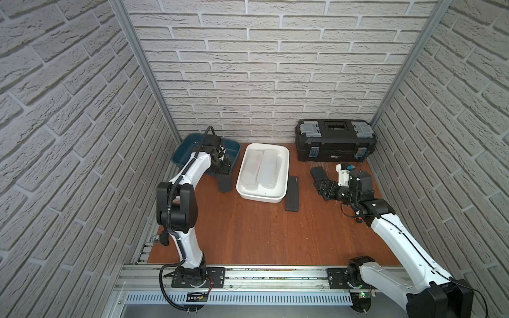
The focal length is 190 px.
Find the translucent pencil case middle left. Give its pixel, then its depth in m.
(251, 168), 0.995 m
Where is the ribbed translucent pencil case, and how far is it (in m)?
(269, 176), 0.971 m
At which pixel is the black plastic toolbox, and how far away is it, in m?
(317, 140), 1.012 m
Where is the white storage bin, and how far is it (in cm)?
(277, 194), 98.0 cm
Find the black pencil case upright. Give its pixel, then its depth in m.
(292, 199), 0.959 m
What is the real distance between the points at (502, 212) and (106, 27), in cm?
136.9
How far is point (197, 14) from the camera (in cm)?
74.6
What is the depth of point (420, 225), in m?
0.819
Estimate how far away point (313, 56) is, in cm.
87.1
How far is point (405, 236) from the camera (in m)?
0.482
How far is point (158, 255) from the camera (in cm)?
81.8
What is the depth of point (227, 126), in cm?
118.9
